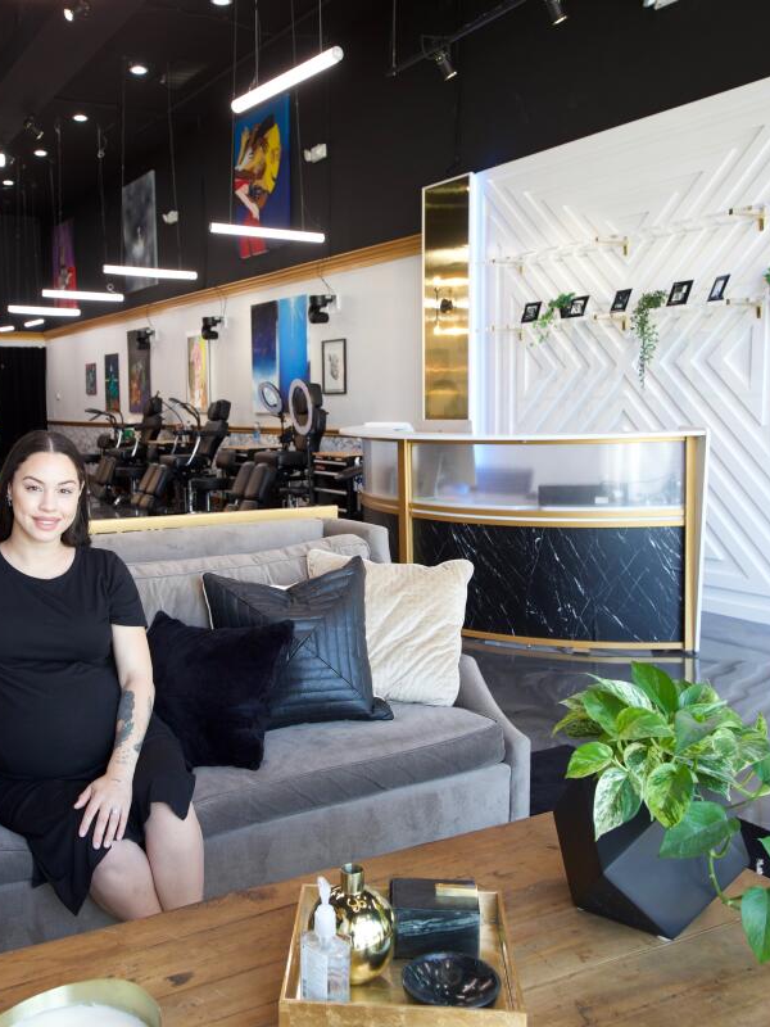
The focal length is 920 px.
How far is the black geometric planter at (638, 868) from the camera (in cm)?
140.1
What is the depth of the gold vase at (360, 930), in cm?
128.8
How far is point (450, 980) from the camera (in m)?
1.239
